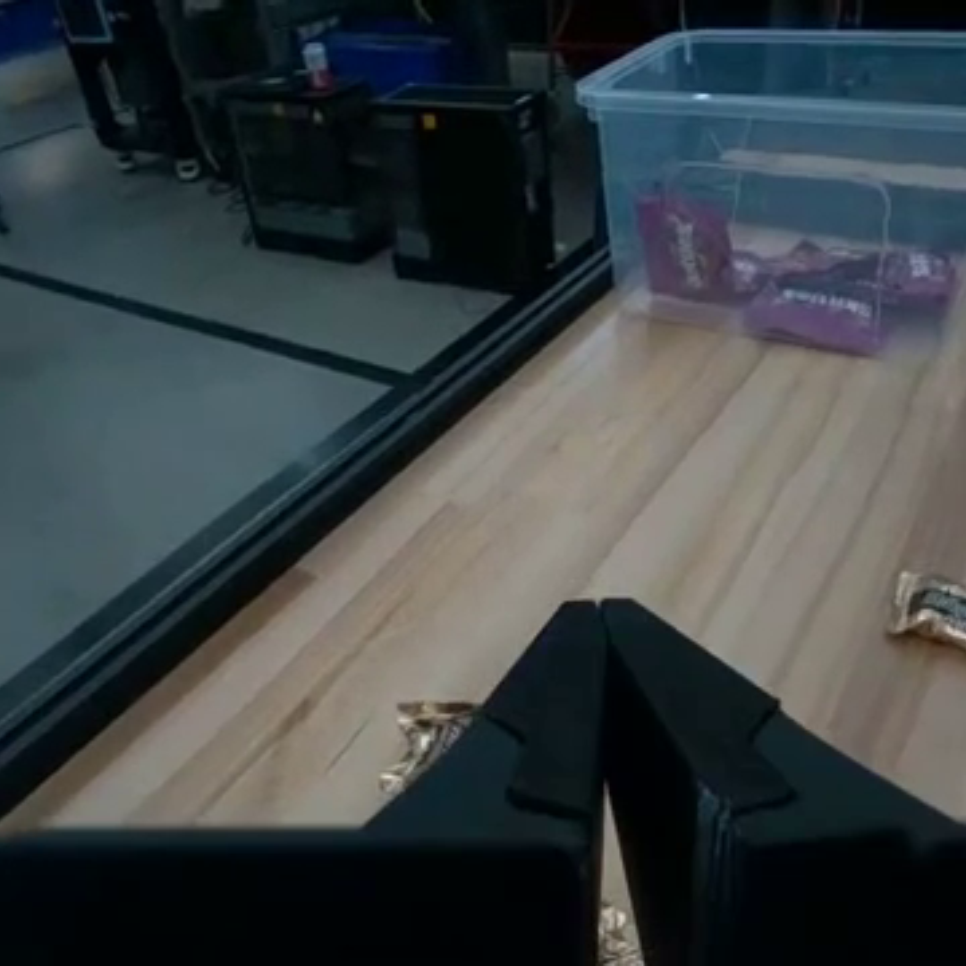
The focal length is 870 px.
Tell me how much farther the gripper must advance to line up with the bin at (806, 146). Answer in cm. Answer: I'd say 40.4 cm.
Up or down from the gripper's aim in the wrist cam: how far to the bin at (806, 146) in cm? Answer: It's 7.1 cm up.
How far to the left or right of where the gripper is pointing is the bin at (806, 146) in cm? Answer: Looks like 14.7 cm to the right.
